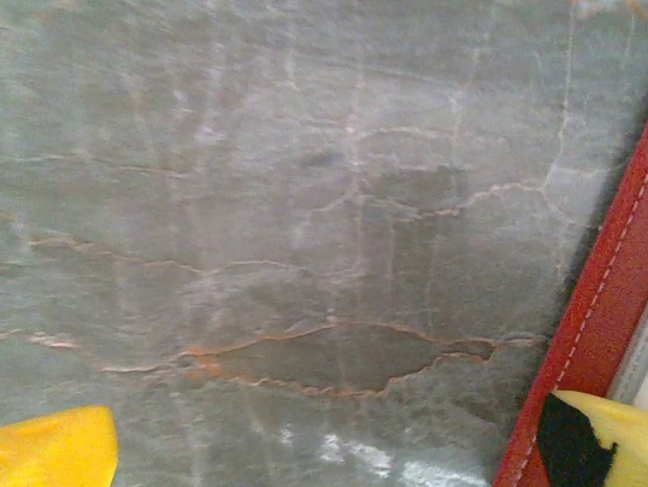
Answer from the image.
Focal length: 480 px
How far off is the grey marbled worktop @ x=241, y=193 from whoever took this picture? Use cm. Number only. 11.5
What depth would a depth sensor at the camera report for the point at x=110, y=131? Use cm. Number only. 11.9
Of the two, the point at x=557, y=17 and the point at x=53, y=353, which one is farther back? point at x=53, y=353
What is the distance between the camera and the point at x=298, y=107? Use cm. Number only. 11.1
